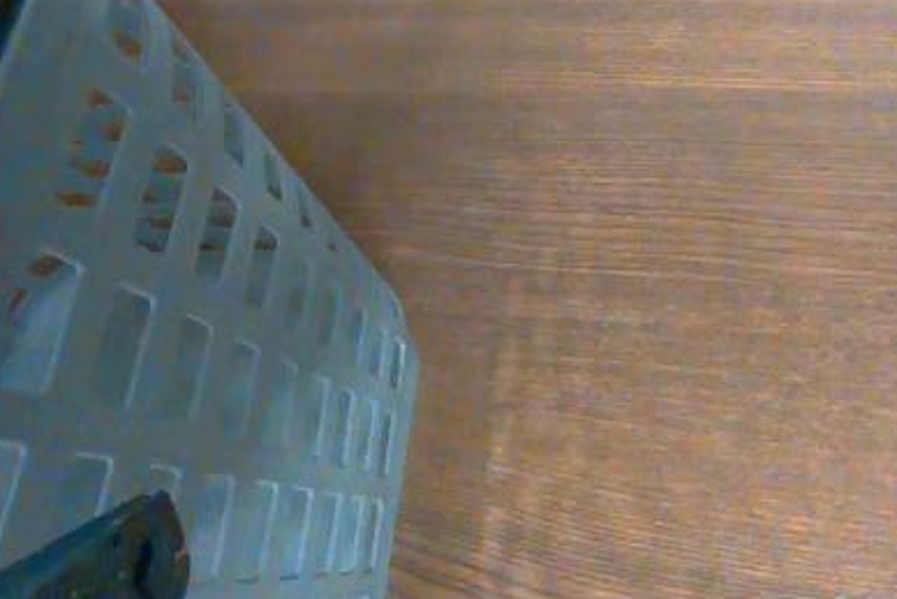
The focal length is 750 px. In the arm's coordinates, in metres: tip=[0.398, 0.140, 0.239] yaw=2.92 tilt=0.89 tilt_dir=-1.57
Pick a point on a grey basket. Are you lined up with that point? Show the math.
Grey basket: at (49, 357)
Where the gripper would land, going straight down: (709, 568)
Gap right in the image ≈ -0.101 m
Gap up in the image ≈ 0.031 m
Image right, in the arm's axes = (cos(yaw), sin(yaw)) = (cos(2.92), sin(2.92)) = (-0.976, 0.220)
Image up, in the arm's axes = (-sin(yaw), cos(yaw)) = (-0.220, -0.976)
Move = gap right × image right + gap up × image up = -0.101 × (-0.976, 0.220) + 0.031 × (-0.220, -0.976) = (0.092, -0.052) m
Target = tip + move = (0.398, 0.140) + (0.092, -0.052) = (0.490, 0.088) m
Length of the move = √(0.092² + (-0.052)²) = 0.106 m
Lined up (within 0.02 m)? 0.106 ≥ 0.02, so no
